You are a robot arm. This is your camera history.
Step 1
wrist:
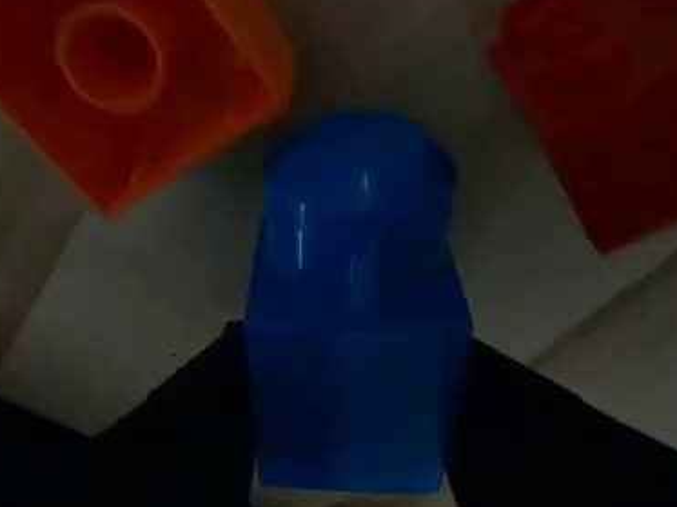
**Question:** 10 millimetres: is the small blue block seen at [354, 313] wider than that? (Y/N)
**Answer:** Y

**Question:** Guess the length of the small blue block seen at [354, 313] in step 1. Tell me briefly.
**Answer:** close to 60 millimetres

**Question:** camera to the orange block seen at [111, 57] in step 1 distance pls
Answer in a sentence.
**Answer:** The orange block seen at [111, 57] in step 1 sits about 70 millimetres away.

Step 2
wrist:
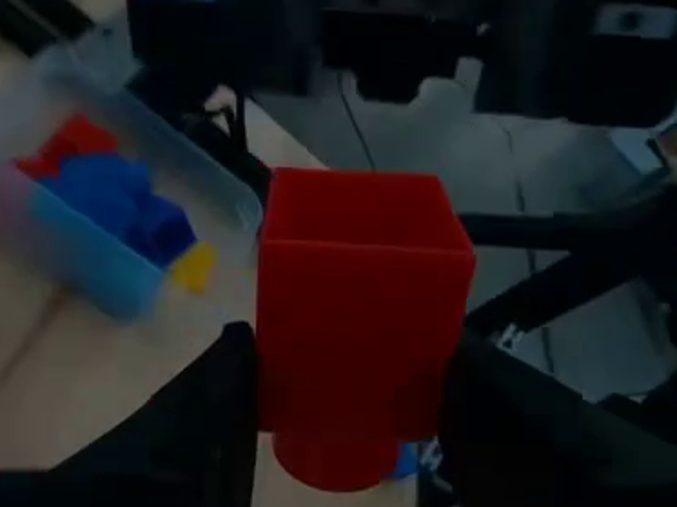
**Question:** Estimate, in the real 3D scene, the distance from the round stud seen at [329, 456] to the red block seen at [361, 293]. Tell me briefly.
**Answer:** Around 36 millimetres.

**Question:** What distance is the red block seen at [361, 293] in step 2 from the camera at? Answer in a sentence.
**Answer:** The red block seen at [361, 293] in step 2 sits about 87 millimetres away.

